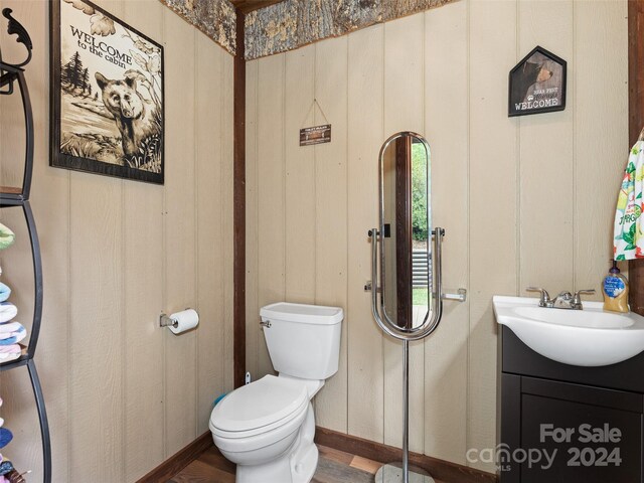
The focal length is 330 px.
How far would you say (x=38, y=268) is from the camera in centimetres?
90

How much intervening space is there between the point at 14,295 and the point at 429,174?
5.51ft

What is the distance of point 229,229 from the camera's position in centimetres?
198

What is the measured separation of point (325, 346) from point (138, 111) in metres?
1.39

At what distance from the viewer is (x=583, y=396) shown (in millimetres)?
1057

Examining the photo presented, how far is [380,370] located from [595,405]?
0.88m

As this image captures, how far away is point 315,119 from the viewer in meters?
1.85

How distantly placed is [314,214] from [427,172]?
0.64 meters

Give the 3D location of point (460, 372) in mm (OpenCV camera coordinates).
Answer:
(647, 615, 1538)

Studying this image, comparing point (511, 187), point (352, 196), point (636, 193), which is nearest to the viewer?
point (636, 193)

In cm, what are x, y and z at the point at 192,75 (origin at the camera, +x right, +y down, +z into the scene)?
(-67, -86, 171)

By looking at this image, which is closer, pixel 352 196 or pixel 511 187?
pixel 511 187

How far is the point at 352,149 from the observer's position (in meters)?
1.76

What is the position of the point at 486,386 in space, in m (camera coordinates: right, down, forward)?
(0.75, 0.66, 1.49)

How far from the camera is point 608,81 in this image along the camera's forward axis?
1.32m

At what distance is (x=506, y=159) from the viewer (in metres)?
1.46

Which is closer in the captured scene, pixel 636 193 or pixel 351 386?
pixel 636 193

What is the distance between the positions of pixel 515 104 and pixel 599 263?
29.4 inches

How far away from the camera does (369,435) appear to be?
5.68ft

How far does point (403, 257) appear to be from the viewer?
1611mm

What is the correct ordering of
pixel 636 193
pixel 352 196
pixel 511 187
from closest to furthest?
pixel 636 193 < pixel 511 187 < pixel 352 196

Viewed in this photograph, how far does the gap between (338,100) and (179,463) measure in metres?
2.04

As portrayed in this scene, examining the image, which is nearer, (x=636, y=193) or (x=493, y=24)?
(x=636, y=193)
